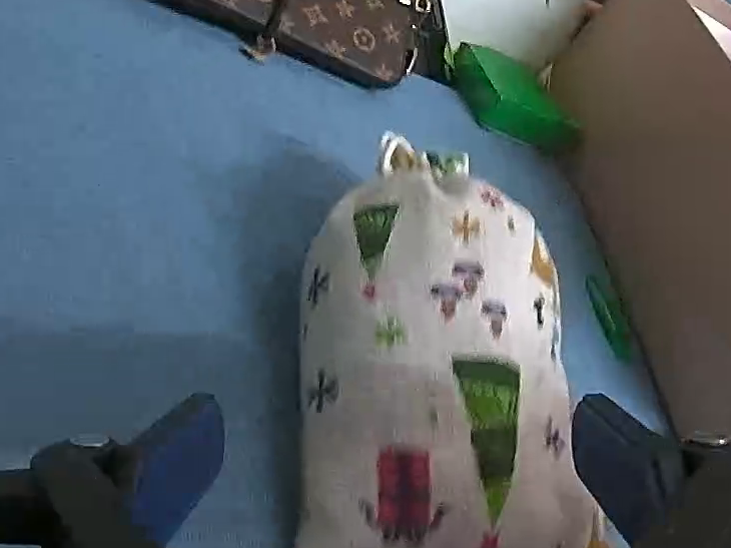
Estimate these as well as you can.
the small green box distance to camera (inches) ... 15
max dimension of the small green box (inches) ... 3
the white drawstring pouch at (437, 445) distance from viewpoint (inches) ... 7
